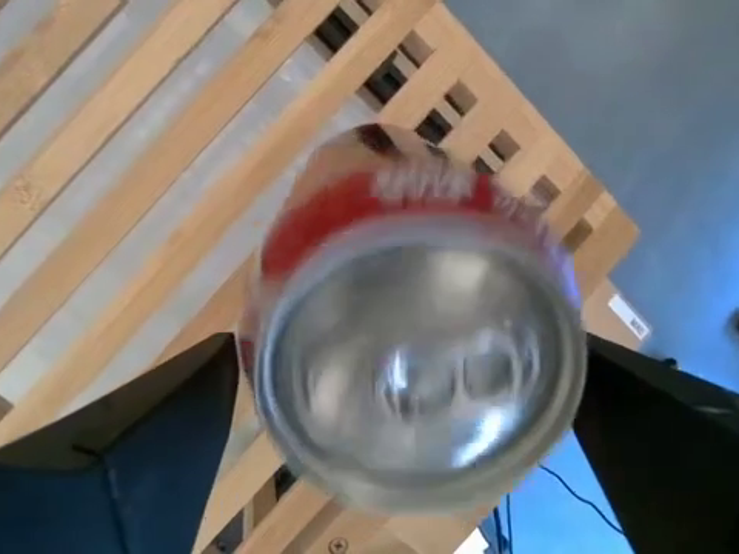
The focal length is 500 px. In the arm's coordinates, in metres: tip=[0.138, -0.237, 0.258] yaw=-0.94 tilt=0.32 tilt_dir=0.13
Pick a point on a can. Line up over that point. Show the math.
Can: pixel (411, 337)
Spot straight below the gripper: (401, 362)
Gap right in the picture: about -0.003 m
Gap up in the picture: about 0.010 m
Picture right, in the arm's axes = (cos(yaw), sin(yaw)) = (cos(-0.94), sin(-0.94)) = (0.590, -0.808)
Picture up, in the arm's axes = (-sin(yaw), cos(yaw)) = (0.808, 0.590)
Move = gap right * picture right + gap up * picture up = -0.003 * (0.590, -0.808) + 0.010 * (0.808, 0.590) = (0.006, 0.008) m
Target = tip + move = (0.138, -0.237) + (0.006, 0.008) = (0.144, -0.229) m
Length of the move = sqrt(0.006^2 + 0.008^2) = 0.010 m
Already lined up (within 0.02 m)? 0.010 < 0.02, so yes
